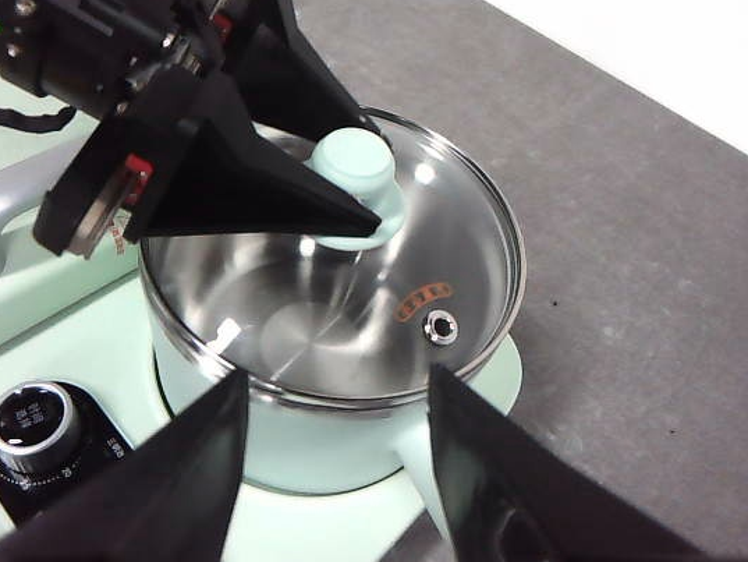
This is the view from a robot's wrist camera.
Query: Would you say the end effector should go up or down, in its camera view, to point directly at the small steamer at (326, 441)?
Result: Move down in the image.
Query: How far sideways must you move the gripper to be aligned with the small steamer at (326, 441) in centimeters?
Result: 0.5 centimeters left or so.
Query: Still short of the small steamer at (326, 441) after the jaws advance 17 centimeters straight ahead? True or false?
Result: false
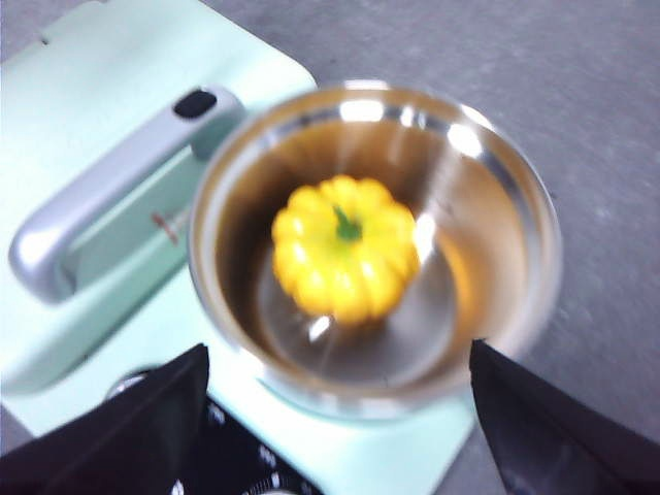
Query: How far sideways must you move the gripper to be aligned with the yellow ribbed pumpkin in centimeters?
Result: 0.3 centimeters right or so.
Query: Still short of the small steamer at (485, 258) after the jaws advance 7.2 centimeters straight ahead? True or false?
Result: true
